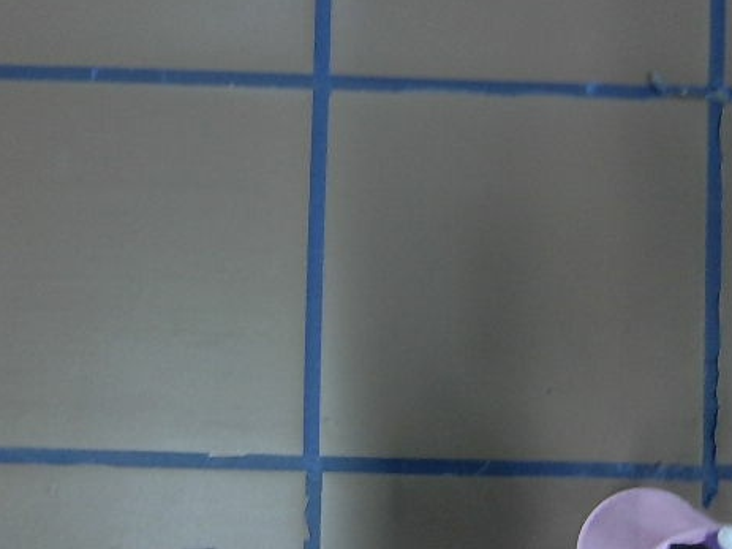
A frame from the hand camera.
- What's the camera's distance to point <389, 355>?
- Approximately 44.7 cm.
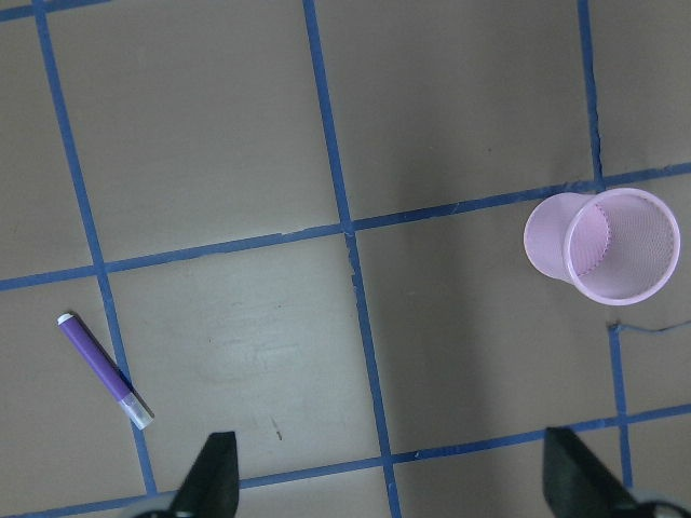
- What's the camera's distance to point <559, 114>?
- Approximately 46.4 cm.
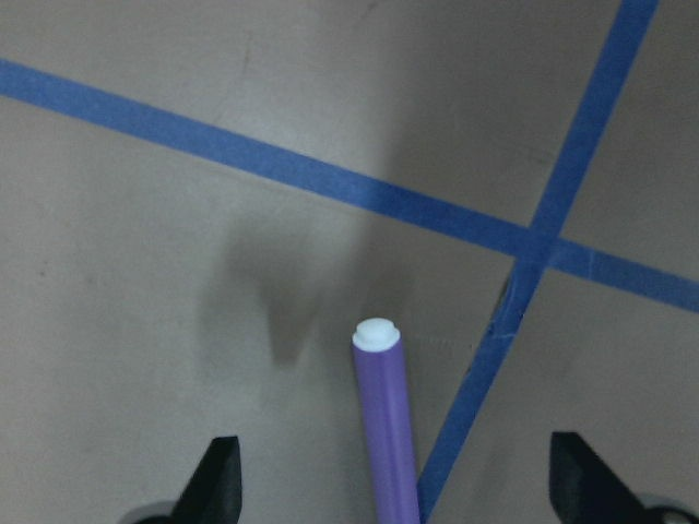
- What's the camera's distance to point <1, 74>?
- Approximately 14.2 cm.
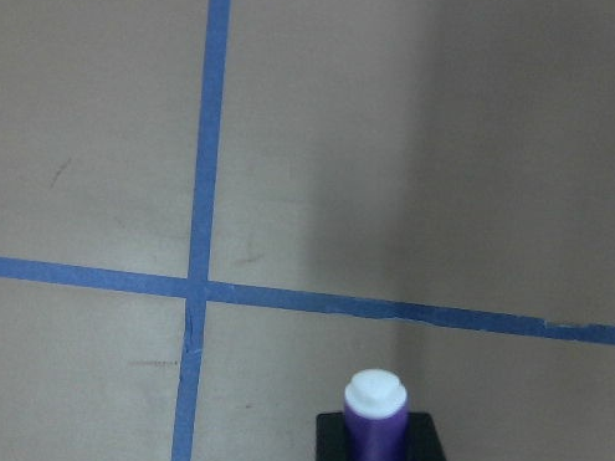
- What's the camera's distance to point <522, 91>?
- Approximately 27.6 cm.
